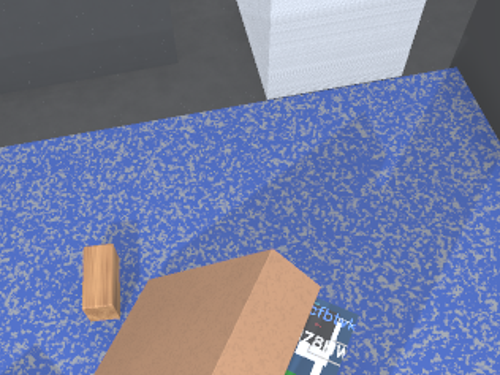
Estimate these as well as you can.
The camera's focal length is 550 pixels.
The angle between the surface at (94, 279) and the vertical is 90°.
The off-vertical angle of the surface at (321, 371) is 90°.
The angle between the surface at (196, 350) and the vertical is 37°.
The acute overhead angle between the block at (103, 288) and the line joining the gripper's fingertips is 86°.
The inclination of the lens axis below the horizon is 56°.
